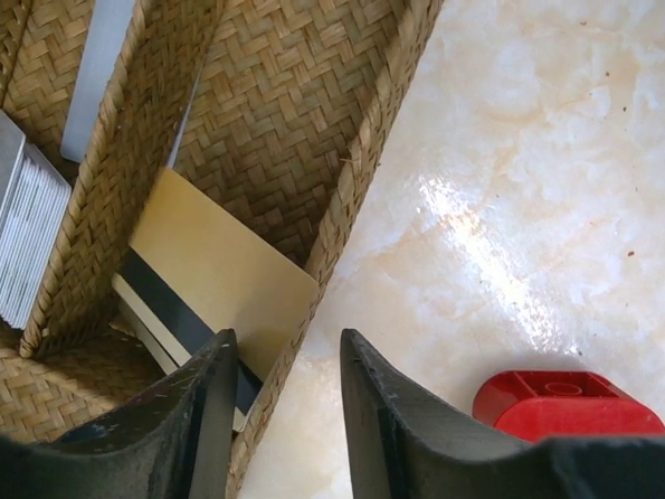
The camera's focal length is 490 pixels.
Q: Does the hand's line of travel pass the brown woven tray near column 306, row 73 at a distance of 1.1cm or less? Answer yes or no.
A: no
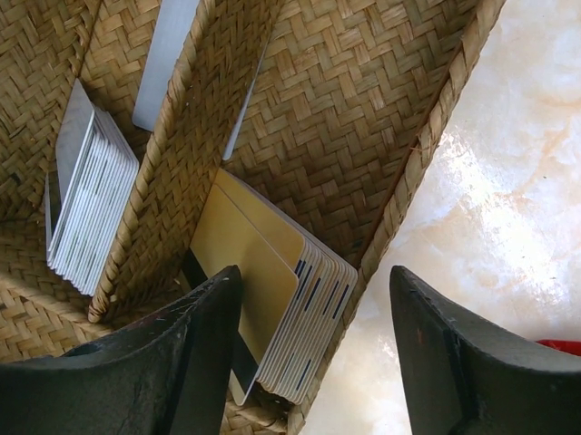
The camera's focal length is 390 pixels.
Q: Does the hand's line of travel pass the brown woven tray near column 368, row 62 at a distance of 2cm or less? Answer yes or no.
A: no
